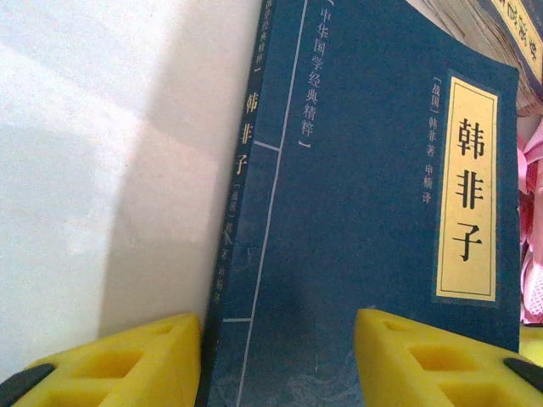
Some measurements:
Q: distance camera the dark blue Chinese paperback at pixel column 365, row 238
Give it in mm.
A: Roughly 109 millimeters.
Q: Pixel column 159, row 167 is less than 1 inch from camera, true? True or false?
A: False.
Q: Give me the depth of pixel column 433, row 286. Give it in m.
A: Roughly 0.123 meters.
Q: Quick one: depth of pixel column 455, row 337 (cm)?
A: Roughly 7.2 centimeters.
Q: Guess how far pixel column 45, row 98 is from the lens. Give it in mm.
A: Roughly 69 millimeters.
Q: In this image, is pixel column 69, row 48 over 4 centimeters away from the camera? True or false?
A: True.
